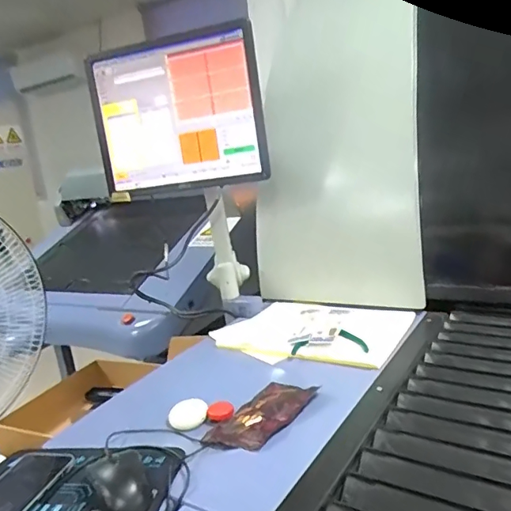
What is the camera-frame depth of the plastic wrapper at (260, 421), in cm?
67.1
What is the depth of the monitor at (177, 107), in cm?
102.1
